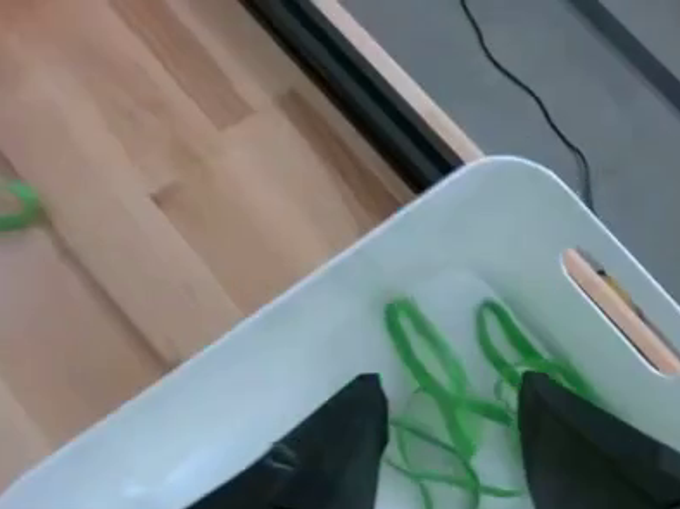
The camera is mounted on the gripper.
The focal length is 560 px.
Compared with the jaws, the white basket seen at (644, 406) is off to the right.
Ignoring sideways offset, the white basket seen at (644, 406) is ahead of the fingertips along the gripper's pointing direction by 9 cm.
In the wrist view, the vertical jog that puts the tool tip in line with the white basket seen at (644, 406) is 5 cm down.
